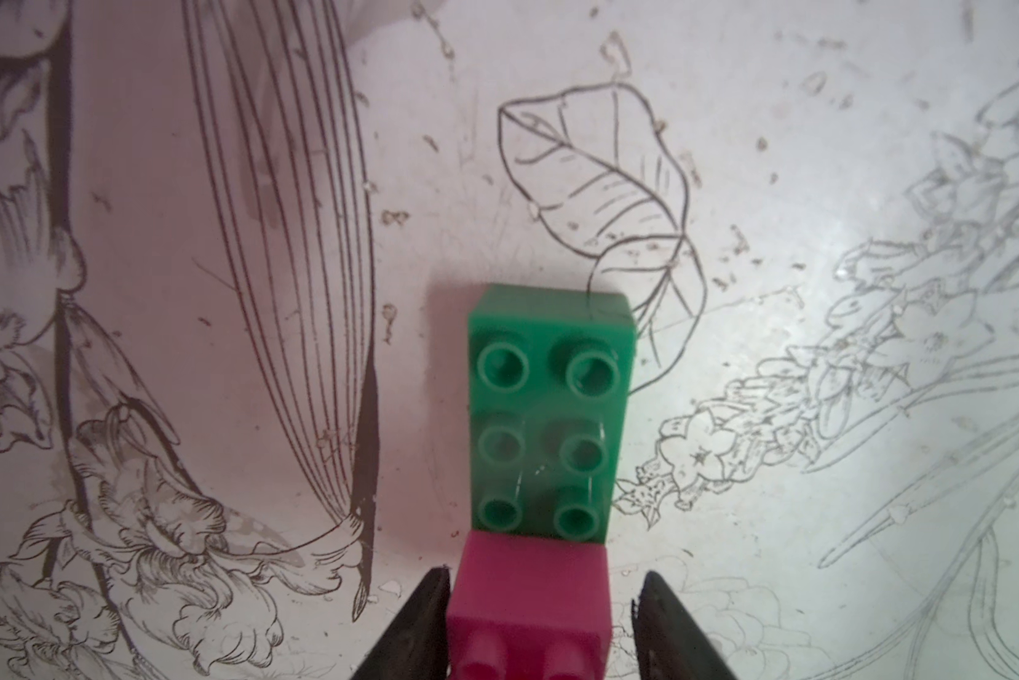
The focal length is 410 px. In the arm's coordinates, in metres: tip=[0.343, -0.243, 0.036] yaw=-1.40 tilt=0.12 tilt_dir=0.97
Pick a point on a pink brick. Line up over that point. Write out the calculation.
Pink brick: pixel (527, 614)
Where the gripper would land: (546, 596)
Error right in the image ≈ -0.003 m
Error up in the image ≈ 0.013 m (measured in the arm's xy plane; from this camera angle, the point appears below the landing spot)
Image right, in the arm's axes = (cos(yaw), sin(yaw)) = (cos(-1.40), sin(-1.40)) = (0.170, -0.985)
Image up, in the arm's axes = (-sin(yaw), cos(yaw)) = (0.985, 0.170)
Move = error right × image right + error up × image up = -0.003 × (0.170, -0.985) + 0.013 × (0.985, 0.170) = (0.012, 0.005) m
New position = tip + move = (0.343, -0.243) + (0.012, 0.005) = (0.355, -0.238) m
Distance to move = √(0.012² + 0.005²) = 0.013 m
Lined up before the move (within 0.02 m)? 0.013 < 0.02, so yes
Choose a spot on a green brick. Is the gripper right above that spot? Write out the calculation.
Green brick: pixel (550, 410)
Where the gripper would land: (546, 596)
Error right in the image ≈ 0.000 m
Error up in the image ≈ 0.044 m
Image right, in the arm's axes = (cos(yaw), sin(yaw)) = (cos(-1.40), sin(-1.40)) = (0.170, -0.985)
Image up, in the arm's axes = (-sin(yaw), cos(yaw)) = (0.985, 0.170)
Move = error right × image right + error up × image up = 0.000 × (0.170, -0.985) + 0.044 × (0.985, 0.170) = (0.043, 0.007) m
New position = tip + move = (0.343, -0.243) + (0.043, 0.007) = (0.386, -0.236) m
Distance to move = √(0.043² + 0.007²) = 0.044 m
Lined up (within 0.02 m)? 0.044 ≥ 0.02, so no
